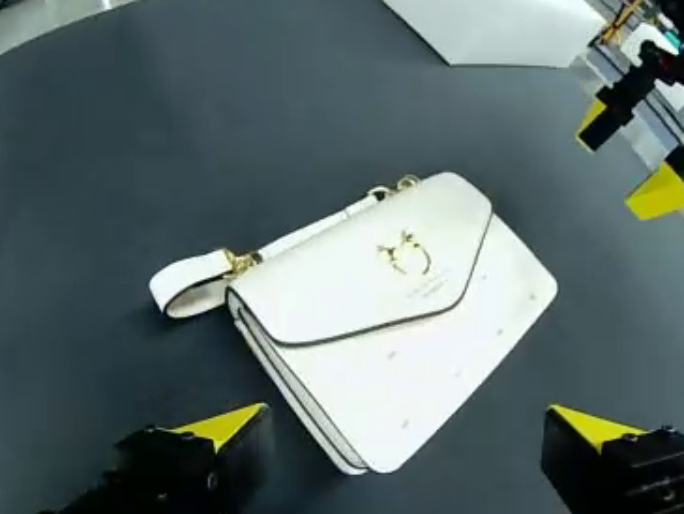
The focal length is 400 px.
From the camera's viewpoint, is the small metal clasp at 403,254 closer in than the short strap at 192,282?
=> Nope.
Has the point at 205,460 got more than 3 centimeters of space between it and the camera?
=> Yep.
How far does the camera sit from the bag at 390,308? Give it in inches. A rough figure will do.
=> 9 inches.
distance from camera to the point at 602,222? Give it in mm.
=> 440 millimeters.
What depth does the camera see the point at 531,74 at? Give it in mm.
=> 585 millimeters.
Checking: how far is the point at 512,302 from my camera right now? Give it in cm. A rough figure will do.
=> 26 centimeters.
